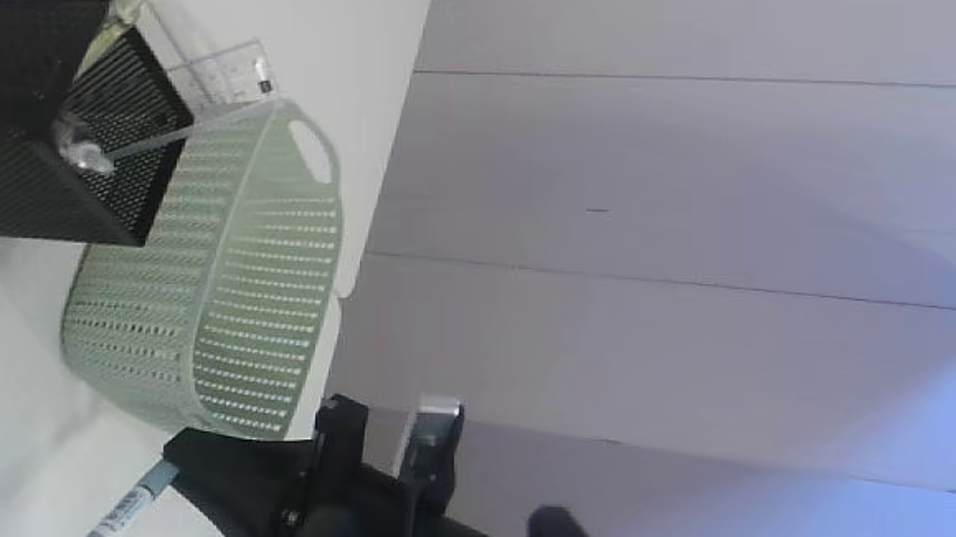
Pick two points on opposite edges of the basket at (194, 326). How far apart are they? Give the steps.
Physical size ≈ 20.0 cm
Edges: (161, 427), (256, 109)
Apparent size = √((256 - 161)² + (427 - 109)²) = 332 px
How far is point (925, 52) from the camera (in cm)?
117.3
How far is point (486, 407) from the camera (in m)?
1.849
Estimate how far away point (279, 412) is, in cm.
56.8
